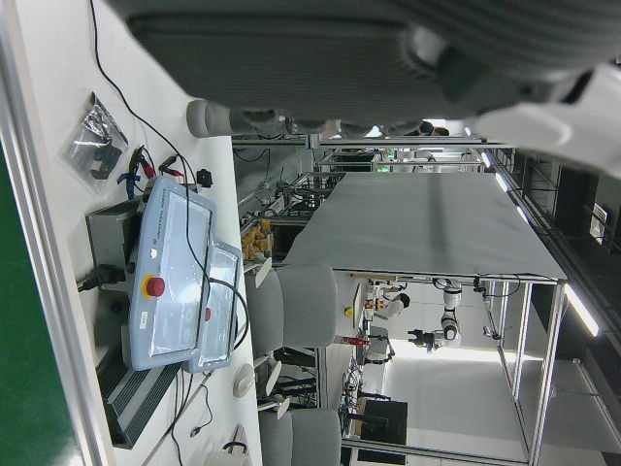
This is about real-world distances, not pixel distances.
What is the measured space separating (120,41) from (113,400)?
0.56 metres

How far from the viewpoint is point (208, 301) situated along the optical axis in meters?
0.90

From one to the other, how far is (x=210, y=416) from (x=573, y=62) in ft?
3.83

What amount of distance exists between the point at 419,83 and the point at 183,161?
0.93 metres

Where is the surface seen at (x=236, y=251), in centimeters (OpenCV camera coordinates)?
(-18.2, 5.0, 108.0)

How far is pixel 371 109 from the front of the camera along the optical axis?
9.4 cm

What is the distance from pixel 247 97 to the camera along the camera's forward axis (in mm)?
94

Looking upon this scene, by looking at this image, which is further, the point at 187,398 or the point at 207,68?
the point at 187,398

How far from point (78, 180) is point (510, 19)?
2.331 ft

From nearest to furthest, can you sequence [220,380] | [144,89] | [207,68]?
1. [207,68]
2. [144,89]
3. [220,380]

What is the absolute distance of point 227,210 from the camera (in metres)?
1.18

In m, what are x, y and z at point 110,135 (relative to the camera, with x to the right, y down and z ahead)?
(-0.315, -0.149, 0.699)

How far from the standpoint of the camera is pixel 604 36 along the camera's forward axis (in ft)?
0.21

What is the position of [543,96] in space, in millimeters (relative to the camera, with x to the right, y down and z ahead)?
(44, -25, 85)

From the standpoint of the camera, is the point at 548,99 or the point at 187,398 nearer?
the point at 548,99

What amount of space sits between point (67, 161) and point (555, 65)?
0.70m

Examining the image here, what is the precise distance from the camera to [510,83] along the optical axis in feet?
0.26

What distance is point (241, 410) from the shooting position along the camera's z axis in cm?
128.2

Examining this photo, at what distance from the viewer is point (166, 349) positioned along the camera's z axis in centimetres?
73.3

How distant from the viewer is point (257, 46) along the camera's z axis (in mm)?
78

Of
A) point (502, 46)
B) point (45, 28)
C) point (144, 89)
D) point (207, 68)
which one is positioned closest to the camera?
point (502, 46)

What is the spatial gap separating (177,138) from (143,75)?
0.16 metres
